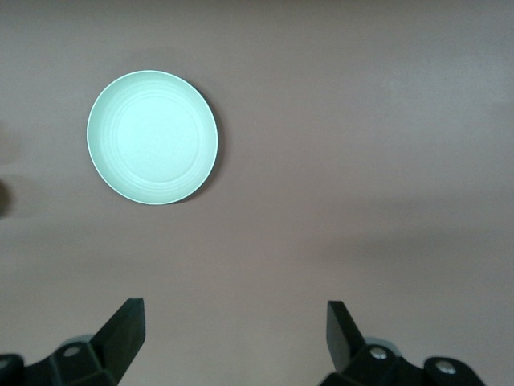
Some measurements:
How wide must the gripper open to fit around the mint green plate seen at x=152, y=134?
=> 0.227 m
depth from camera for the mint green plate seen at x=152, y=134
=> 0.550 m
